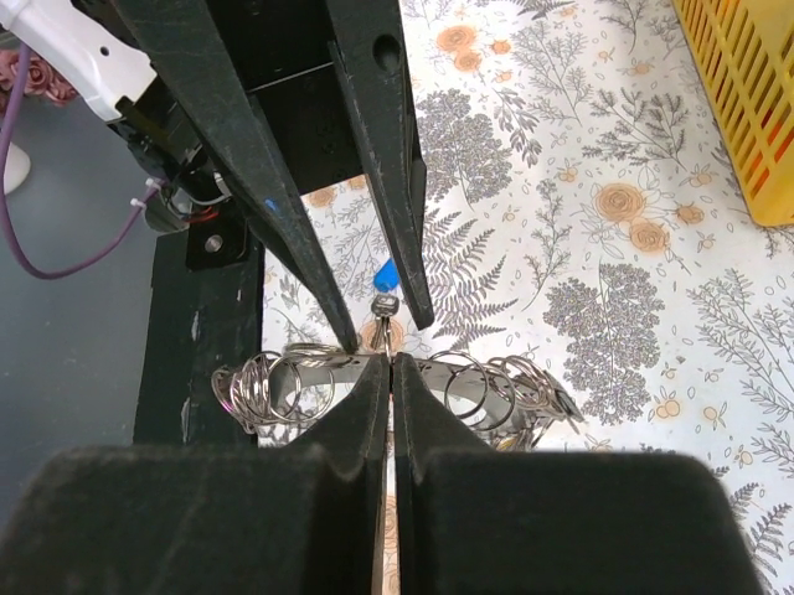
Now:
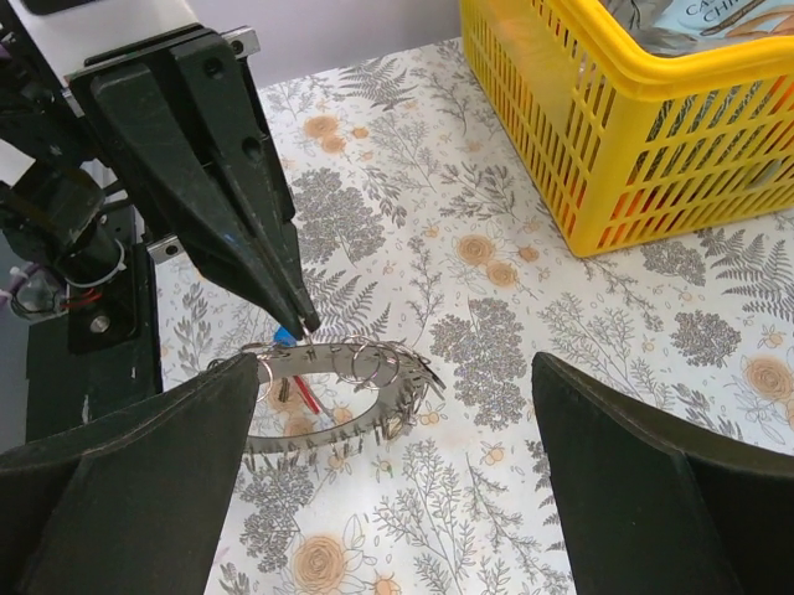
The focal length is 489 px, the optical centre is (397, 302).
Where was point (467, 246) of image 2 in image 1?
[609, 196]
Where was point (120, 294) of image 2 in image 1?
[236, 213]
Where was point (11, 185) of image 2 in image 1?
[134, 101]
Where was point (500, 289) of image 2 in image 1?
[643, 255]
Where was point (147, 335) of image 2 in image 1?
[254, 259]
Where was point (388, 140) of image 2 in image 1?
[533, 57]
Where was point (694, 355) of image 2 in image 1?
out of view
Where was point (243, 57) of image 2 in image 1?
out of view
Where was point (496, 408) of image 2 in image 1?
[611, 399]
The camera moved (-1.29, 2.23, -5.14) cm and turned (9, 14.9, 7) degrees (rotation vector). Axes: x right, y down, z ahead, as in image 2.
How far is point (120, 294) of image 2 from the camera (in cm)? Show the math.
In image 1: (236, 213)
Lens distortion: small
Without the rotation = (236, 213) rotated by (-9, -14.9, -7) degrees = (75, 315)
Shift in x = 75 − 120 = -45 px
Pixels from centre = 75 − 397 = -322 px
Depth = (focal length × move right − pixels from centre × move ahead) / shift = (489 × (-1.29) − (-322) × (-5.14)) / (-45) = (-630.81 − 1655.08) / (-45) = -2285.89 / (-45) = 50.8 cm
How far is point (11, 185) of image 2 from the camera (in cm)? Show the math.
In image 1: (134, 101)
Lens distortion: small
Without the rotation = (134, 101) rotated by (-9, -14.9, -7) degrees = (-64, 201)
Shift in x = -64 − 11 = -75 px
Pixels from centre = -64 − 397 = -461 px
Depth = (focal length × move right − pixels from centre × move ahead) / shift = (489 × (-1.29) − (-461) × (-5.14)) / (-75) = (-630.81 − 2369.54) / (-75) = -3000.35 / (-75) = 40.0 cm
